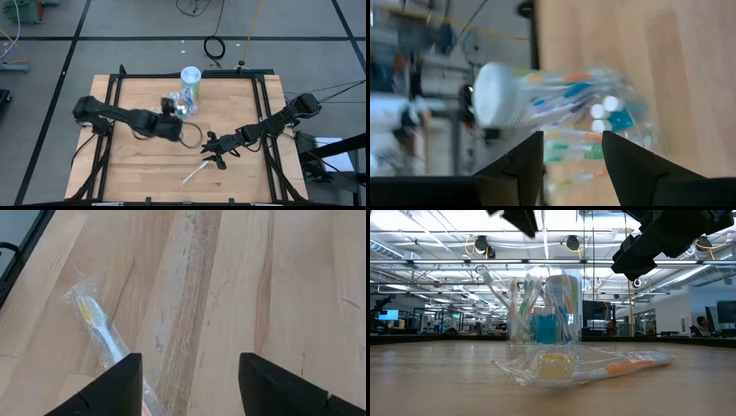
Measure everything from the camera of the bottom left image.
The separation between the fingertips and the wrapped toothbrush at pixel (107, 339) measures 15.0 centimetres.
